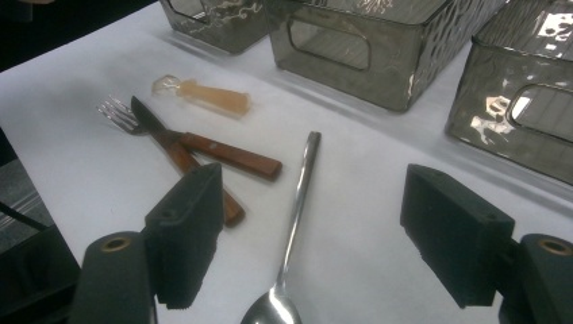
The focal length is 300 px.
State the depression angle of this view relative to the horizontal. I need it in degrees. 50°
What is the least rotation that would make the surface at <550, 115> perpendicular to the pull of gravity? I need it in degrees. 0°
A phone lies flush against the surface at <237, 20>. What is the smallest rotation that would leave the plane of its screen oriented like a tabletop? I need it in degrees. 89°
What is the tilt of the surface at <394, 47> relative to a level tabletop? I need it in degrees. 87°
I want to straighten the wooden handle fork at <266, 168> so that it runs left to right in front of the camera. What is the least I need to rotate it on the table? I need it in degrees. 29°
